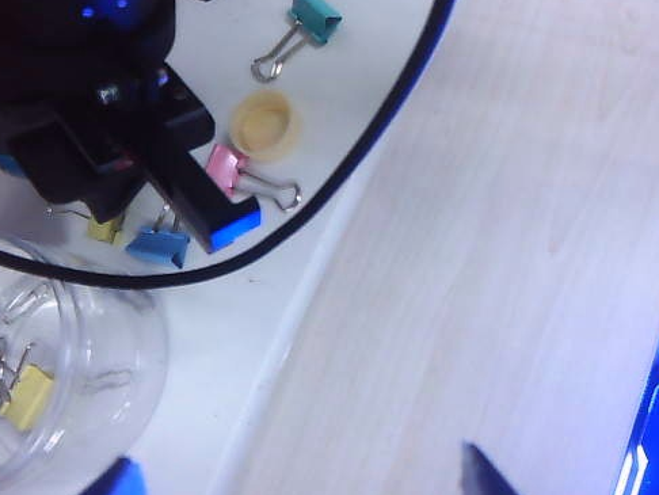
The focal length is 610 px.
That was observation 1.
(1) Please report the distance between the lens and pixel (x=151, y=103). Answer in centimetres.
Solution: about 19.3 cm
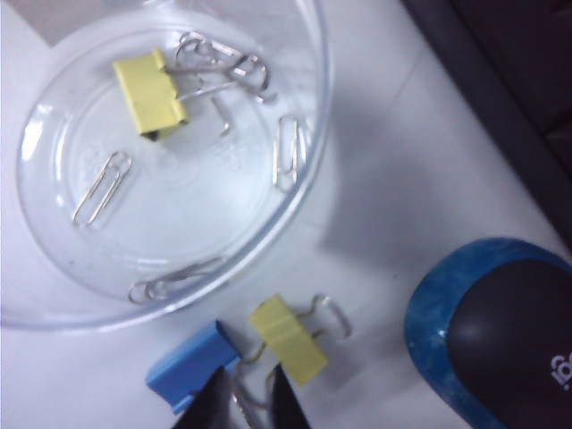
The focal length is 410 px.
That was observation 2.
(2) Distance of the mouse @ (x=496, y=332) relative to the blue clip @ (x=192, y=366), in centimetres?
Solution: about 8.6 cm
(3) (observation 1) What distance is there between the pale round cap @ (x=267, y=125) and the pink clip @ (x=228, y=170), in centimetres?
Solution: about 2.9 cm
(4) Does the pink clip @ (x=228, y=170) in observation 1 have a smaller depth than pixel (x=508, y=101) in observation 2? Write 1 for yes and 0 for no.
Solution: 0
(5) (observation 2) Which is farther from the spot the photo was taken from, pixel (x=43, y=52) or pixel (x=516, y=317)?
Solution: pixel (x=43, y=52)
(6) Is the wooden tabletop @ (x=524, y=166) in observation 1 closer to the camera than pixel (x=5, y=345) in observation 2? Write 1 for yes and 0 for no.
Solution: 0
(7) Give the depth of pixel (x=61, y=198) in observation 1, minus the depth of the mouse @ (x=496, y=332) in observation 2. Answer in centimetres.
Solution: 8.3 cm
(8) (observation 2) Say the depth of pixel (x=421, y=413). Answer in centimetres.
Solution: about 13.3 cm
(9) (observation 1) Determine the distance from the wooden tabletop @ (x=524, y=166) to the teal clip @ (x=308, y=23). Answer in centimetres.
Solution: about 13.3 cm
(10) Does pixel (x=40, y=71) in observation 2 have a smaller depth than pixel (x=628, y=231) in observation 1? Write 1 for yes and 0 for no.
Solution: 1
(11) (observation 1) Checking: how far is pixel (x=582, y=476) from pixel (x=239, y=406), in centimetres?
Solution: about 15.9 cm
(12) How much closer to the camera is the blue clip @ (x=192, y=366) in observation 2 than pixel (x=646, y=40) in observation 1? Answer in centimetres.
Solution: 19.3 cm
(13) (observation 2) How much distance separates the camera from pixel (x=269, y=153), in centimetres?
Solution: about 14.1 cm
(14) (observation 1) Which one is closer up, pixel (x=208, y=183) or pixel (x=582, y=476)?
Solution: pixel (x=208, y=183)
